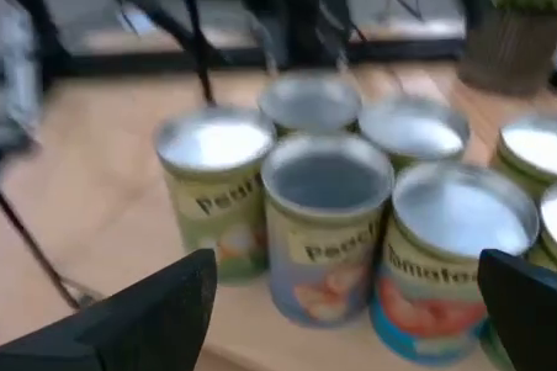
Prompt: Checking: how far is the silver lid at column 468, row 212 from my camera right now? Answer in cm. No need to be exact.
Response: 19cm

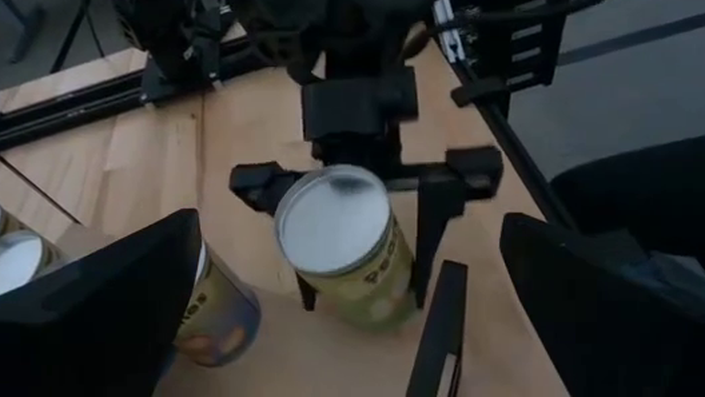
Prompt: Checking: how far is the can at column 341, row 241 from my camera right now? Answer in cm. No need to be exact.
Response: 23cm

